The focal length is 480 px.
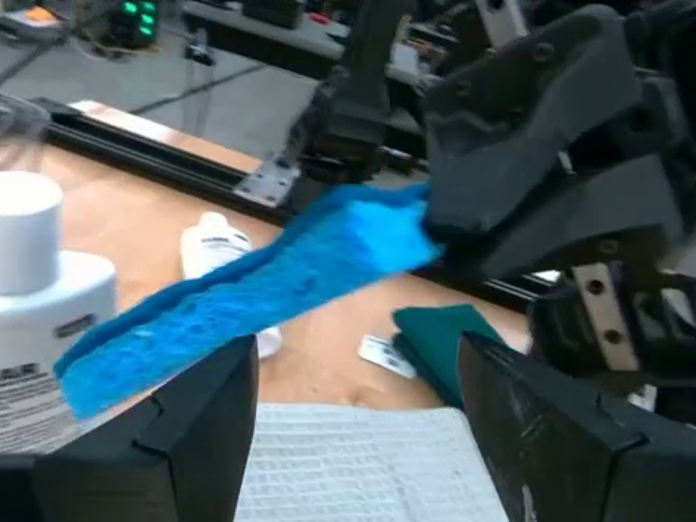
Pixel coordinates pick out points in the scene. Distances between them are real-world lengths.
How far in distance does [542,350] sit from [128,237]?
37.3cm

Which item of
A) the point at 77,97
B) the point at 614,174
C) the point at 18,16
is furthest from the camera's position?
the point at 18,16

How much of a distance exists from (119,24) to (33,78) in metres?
1.479

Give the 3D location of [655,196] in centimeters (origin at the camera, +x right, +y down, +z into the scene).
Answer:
(8.8, -1.9, 14.4)

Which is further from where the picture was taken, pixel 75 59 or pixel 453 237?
pixel 75 59

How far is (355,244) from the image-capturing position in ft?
0.362

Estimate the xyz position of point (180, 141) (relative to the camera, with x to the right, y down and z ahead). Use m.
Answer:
(-0.236, -0.167, 0.652)

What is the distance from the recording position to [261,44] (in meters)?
0.906

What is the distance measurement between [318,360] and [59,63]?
13.210ft

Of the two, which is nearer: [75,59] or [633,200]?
[633,200]

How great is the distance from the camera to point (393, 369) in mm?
398

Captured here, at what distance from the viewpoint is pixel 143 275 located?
39.5 centimetres

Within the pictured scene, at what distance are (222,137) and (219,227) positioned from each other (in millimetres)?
2849

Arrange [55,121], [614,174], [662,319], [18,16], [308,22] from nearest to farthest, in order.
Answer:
1. [614,174]
2. [662,319]
3. [55,121]
4. [308,22]
5. [18,16]

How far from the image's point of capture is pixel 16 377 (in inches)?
5.73

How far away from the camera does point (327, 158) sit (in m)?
0.538

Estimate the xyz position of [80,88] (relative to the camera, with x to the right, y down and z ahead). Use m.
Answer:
(-1.835, -1.179, 3.113)

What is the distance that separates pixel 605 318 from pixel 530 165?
8.3 centimetres

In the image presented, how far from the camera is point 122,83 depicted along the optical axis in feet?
11.492

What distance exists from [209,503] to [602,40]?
0.473 feet

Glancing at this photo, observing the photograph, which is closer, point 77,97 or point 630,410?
point 630,410

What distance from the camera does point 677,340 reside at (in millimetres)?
175

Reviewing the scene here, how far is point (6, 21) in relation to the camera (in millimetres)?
3538
